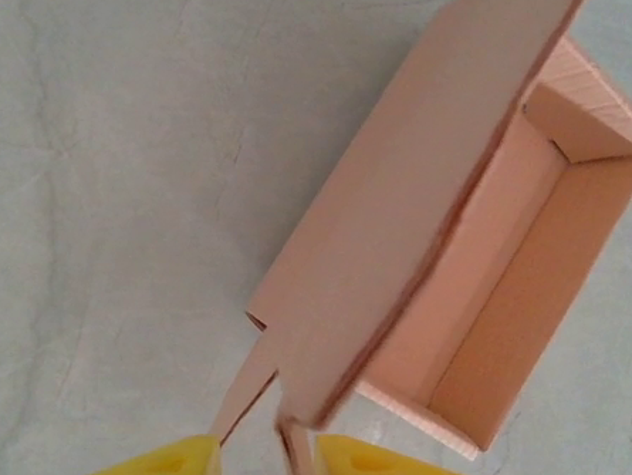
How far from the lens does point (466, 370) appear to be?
9.94 inches

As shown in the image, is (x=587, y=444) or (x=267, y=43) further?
(x=587, y=444)

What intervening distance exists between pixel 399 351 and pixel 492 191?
86 mm

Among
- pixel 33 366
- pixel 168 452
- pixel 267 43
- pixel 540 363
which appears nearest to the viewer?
pixel 168 452

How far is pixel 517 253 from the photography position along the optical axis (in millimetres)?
268

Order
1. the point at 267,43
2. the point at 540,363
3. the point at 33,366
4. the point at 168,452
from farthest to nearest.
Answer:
1. the point at 540,363
2. the point at 267,43
3. the point at 33,366
4. the point at 168,452

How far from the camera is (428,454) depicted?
0.260 m

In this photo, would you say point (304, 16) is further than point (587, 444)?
No

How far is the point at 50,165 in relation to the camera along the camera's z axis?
0.212m

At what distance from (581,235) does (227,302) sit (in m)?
0.155

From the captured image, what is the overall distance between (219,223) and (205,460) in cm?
16.0

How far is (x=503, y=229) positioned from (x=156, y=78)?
16.9 cm

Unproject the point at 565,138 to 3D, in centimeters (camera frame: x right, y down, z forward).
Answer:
(11.4, -4.5, 26.7)

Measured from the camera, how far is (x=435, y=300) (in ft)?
0.845

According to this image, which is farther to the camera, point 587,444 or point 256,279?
point 587,444

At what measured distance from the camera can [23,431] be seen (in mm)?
209

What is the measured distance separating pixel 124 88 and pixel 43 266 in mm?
78

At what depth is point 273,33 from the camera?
23.8 centimetres

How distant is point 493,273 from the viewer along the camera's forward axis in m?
0.266

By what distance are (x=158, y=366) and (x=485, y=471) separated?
6.40 inches

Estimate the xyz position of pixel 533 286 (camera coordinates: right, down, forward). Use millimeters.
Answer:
(95, 22, 254)

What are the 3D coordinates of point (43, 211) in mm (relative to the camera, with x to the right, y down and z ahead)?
(-108, -11, 211)

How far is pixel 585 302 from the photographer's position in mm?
285
